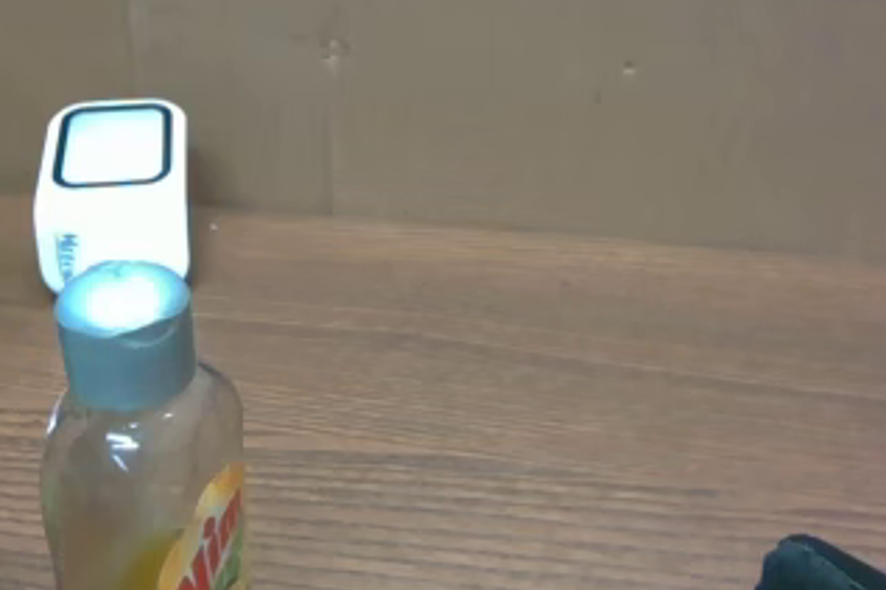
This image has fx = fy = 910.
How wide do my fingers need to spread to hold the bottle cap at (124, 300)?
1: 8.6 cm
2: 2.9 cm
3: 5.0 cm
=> 2: 2.9 cm
